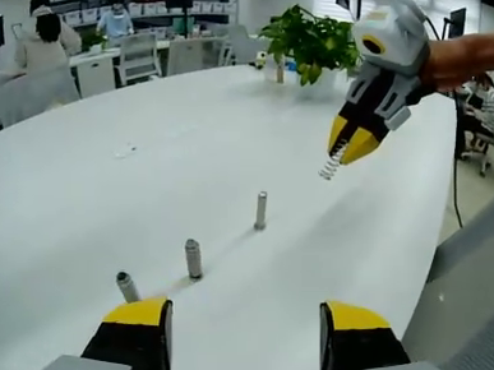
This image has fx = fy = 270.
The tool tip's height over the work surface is 14.9 cm.
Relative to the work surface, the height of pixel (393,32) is 27.3 cm.
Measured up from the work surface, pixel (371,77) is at 21.3 cm.
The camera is 26.2 cm above the work surface.
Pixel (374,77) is 21.4 cm above the work surface.
